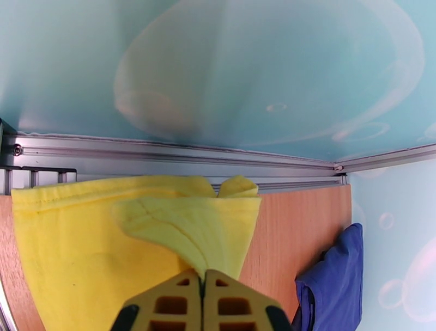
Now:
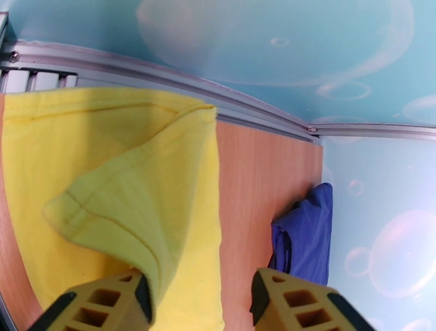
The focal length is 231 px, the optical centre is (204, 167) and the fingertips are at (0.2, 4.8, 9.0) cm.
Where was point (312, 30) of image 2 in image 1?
[310, 90]
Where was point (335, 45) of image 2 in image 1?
[340, 97]
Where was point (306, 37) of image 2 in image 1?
[304, 98]
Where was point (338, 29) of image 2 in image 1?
[339, 82]
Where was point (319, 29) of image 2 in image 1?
[317, 87]
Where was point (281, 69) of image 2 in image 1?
[289, 128]
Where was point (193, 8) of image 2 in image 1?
[171, 95]
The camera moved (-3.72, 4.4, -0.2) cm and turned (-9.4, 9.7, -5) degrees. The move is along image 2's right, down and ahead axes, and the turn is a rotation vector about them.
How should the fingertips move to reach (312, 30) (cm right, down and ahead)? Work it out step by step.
Same point in image 1: (310, 90)
Lens distortion: too large to triangulate
Depth by eye ≈ 16.3 cm
Right of the camera ≈ 10.0 cm
Down from the camera ≈ -12.6 cm
From the fingertips = (right, down, depth) - fingertips = (10.0, -12.6, 16.3) - (0.2, 4.8, 9.0) = (9.8, -17.4, 7.3) cm
Would the fingertips close on that exact spot? no
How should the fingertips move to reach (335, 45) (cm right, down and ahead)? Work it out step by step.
Same point in image 1: (340, 97)
Lens distortion: too large to triangulate
Depth by eye ≈ 17.9 cm
Right of the camera ≈ 13.6 cm
Down from the camera ≈ -12.6 cm
From the fingertips = (right, down, depth) - fingertips = (13.6, -12.6, 17.9) - (0.2, 4.8, 9.0) = (13.4, -17.4, 8.9) cm
Would the fingertips close on that exact spot? no
